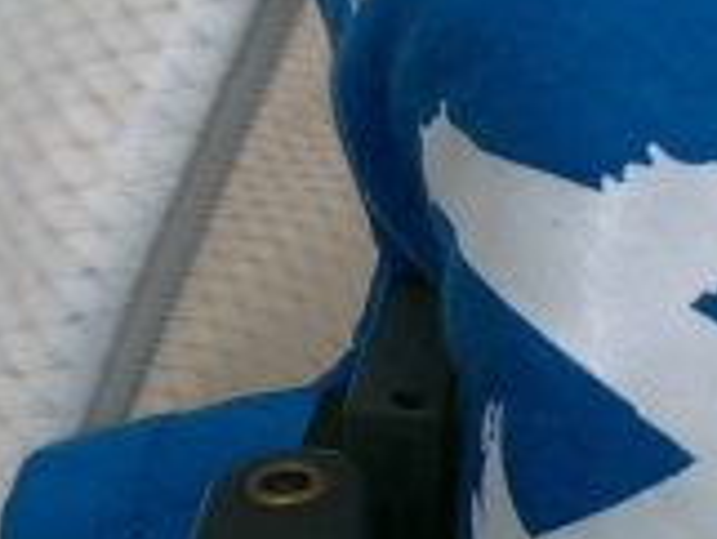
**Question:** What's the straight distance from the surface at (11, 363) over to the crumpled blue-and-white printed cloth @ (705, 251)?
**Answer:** It's about 112 millimetres.

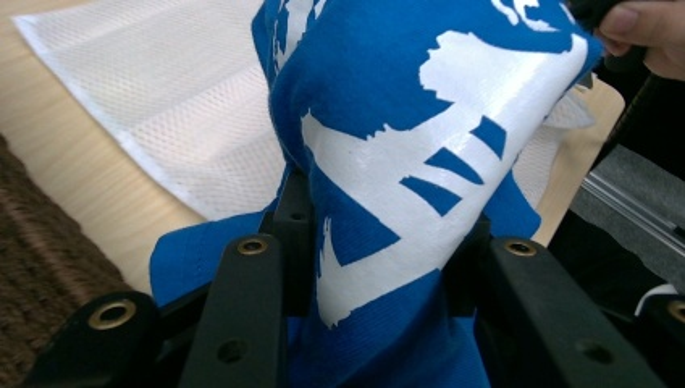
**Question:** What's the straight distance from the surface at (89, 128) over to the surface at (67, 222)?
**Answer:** It's about 91 millimetres.

